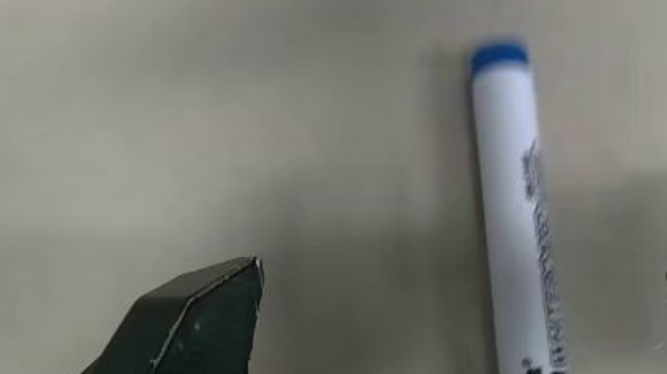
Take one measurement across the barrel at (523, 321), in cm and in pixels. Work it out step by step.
True size ≈ 1.4 cm
Edges: (490, 324), (560, 318)
Apparent size = sqrt((560 - 490)^2 + (324 - 318)^2) = 70 px
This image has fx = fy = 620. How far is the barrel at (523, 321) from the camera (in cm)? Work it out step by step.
Distance from the camera = focal length * true size / apparent size = 620 * 1.4 / 70 = 12.4 cm
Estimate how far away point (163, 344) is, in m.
0.067
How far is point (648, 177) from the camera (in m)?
0.136
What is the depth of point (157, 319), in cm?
7.2
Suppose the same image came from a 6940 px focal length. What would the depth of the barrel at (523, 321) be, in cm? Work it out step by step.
Distance from the camera = focal length * true size / apparent size = 6940 * 1.4 / 70 = 138.8 cm
